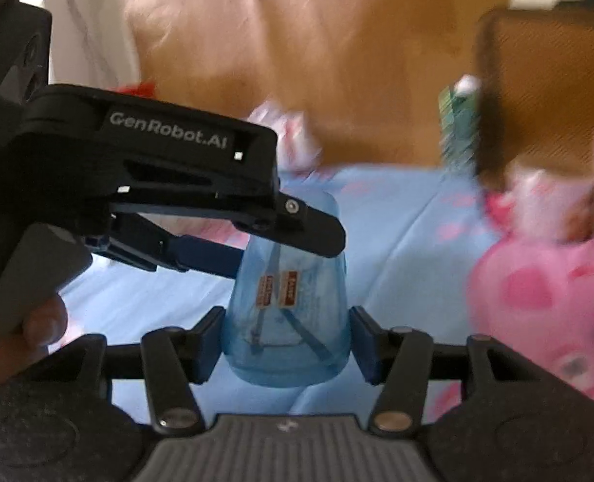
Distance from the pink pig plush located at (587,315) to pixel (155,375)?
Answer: Approx. 211 millimeters.
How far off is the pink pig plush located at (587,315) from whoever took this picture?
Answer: Approx. 153 millimeters.
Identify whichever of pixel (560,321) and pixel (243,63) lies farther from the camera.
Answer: Pixel (243,63).
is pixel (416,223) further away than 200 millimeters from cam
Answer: Yes.
